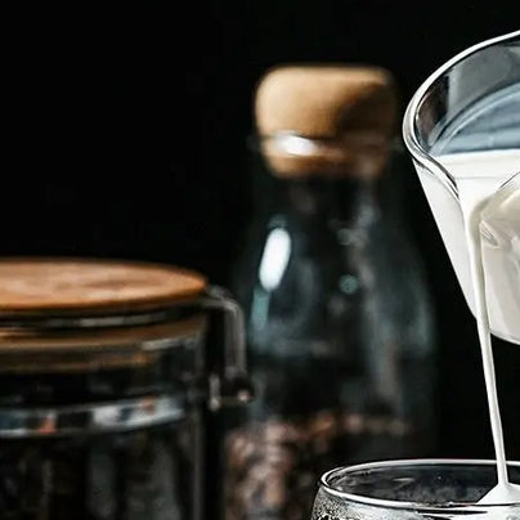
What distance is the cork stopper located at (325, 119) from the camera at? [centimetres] About 94.3 centimetres
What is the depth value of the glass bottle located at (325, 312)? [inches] About 37.8 inches
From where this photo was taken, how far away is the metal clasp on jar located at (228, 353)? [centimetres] About 89.0 centimetres
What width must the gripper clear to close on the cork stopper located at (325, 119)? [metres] About 0.047 metres
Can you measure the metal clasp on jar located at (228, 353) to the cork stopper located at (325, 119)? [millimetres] About 99 millimetres
